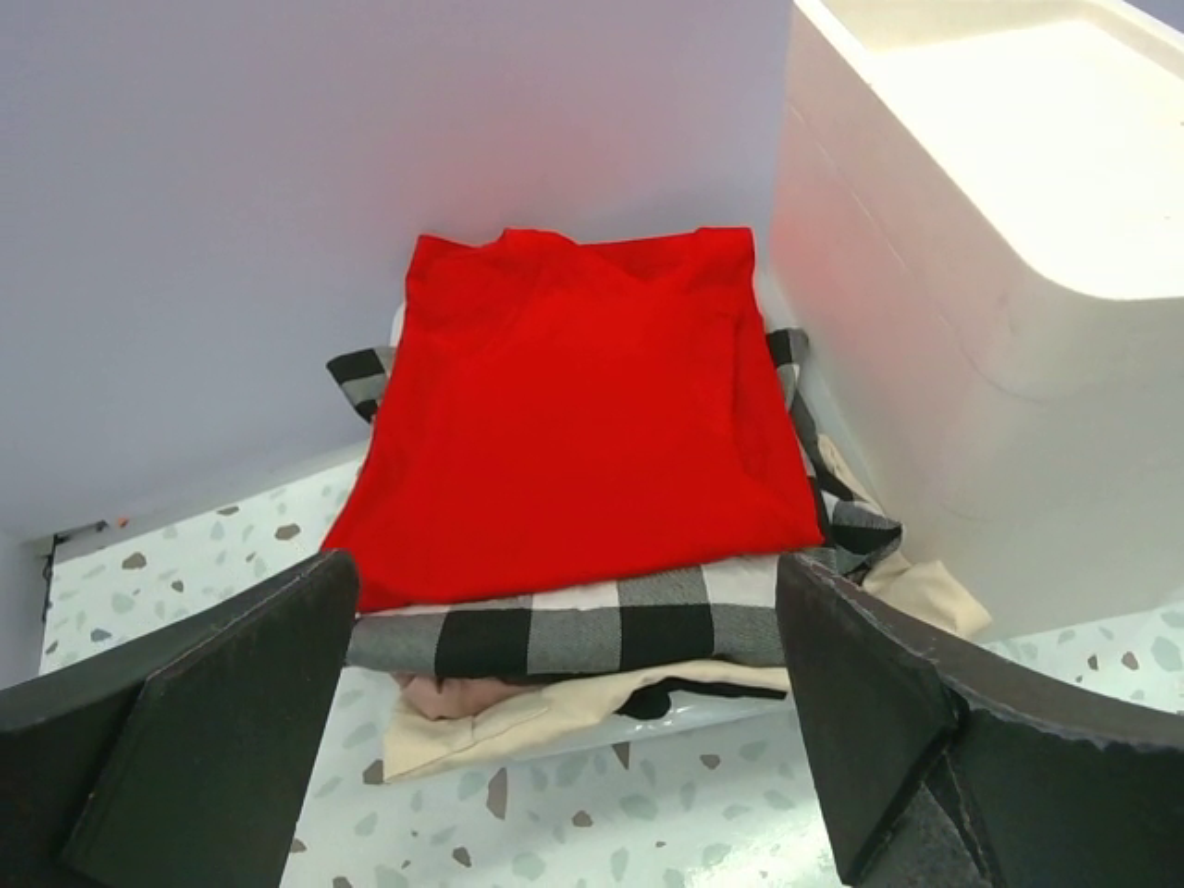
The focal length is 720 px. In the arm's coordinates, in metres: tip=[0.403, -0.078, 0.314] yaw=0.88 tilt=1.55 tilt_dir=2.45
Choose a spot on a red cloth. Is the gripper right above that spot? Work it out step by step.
Red cloth: at (581, 426)
Spot straight below the gripper: (653, 866)
Error right in the picture ≈ -0.024 m
Error up in the picture ≈ 0.201 m
Picture right, in the arm's axes = (cos(yaw), sin(yaw)) = (cos(0.88), sin(0.88)) = (0.637, 0.771)
Picture up, in the arm's axes = (-sin(yaw), cos(yaw)) = (-0.771, 0.637)
Move = error right × picture right + error up × picture up = -0.024 × (0.637, 0.771) + 0.201 × (-0.771, 0.637) = (-0.170, 0.110) m
Goal = tip + move = (0.403, -0.078) + (-0.170, 0.110) = (0.233, 0.032) m
Distance to move = √((-0.170)² + 0.110²) = 0.202 m
Lined up (within 0.02 m)? 0.202 ≥ 0.02, so no
